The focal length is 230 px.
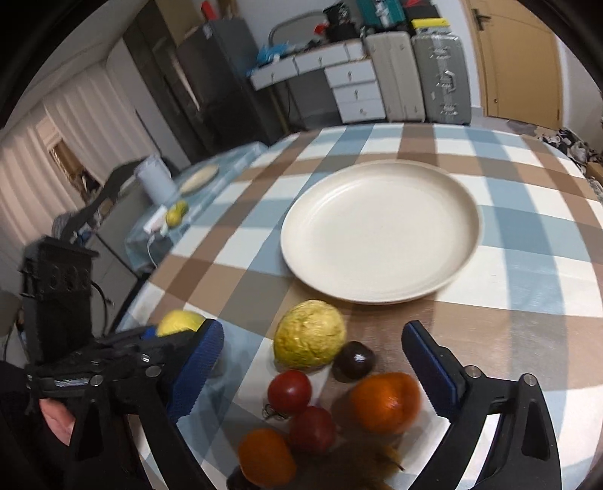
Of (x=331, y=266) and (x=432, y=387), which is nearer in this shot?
(x=432, y=387)

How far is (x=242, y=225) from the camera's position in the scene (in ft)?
1.069

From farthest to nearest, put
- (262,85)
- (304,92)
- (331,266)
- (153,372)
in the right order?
(304,92), (262,85), (331,266), (153,372)

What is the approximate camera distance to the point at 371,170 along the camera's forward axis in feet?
0.902

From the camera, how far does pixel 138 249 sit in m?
0.832

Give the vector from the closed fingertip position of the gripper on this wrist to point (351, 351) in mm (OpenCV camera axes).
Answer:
(24, 23, 13)

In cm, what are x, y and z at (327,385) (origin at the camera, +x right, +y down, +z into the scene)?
(1.1, 9.0, 15.0)

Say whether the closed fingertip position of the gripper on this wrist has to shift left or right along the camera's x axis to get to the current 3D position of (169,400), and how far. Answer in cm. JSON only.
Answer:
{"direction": "left", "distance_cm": 4.9}

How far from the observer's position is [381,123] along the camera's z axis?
4.984ft

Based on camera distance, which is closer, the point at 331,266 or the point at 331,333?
the point at 331,333

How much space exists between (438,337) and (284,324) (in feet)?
0.364

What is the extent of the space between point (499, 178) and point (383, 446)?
333 millimetres

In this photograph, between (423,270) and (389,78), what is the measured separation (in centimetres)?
167.3

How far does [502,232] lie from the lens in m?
0.175

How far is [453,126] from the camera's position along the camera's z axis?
0.350 m

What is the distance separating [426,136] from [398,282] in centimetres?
32.9

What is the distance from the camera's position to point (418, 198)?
0.775 ft

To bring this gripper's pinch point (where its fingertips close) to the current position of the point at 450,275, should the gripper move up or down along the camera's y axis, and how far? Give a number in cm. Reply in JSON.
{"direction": "up", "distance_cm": 2.5}

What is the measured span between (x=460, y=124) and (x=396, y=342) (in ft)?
5.866

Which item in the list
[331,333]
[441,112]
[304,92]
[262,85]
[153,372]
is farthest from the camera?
[304,92]

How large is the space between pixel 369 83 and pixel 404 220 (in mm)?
1643

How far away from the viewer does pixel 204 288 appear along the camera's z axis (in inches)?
10.41

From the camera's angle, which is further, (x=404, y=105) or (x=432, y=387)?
(x=404, y=105)

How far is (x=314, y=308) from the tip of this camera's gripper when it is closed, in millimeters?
20

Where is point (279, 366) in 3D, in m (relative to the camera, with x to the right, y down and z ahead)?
(-0.026, 0.085, 0.171)

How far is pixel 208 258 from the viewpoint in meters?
0.303

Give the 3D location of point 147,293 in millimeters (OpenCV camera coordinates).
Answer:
(-269, 54, 306)
